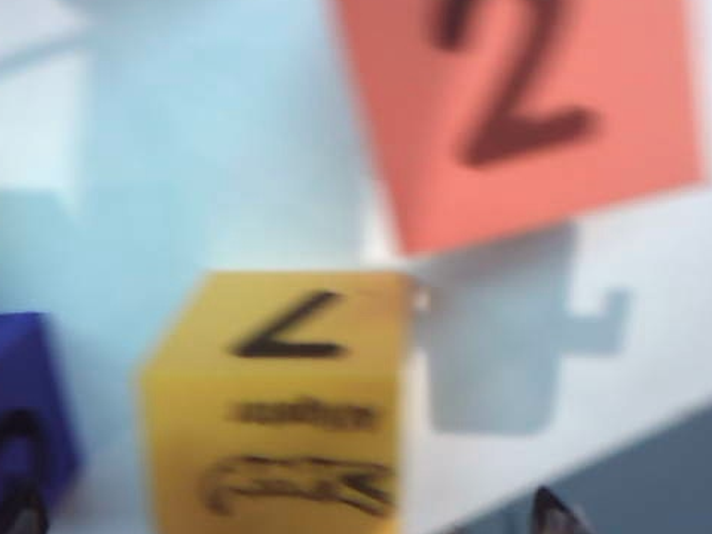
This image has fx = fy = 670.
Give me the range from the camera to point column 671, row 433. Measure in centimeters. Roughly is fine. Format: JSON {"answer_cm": 19}
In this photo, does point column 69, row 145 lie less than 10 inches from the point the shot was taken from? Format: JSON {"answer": true}
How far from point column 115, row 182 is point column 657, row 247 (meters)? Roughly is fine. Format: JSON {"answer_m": 0.13}
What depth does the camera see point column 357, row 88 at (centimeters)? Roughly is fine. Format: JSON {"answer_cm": 10}
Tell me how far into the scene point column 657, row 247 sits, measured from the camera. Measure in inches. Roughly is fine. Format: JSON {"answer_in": 6}
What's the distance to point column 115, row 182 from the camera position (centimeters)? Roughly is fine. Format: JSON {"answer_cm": 16}
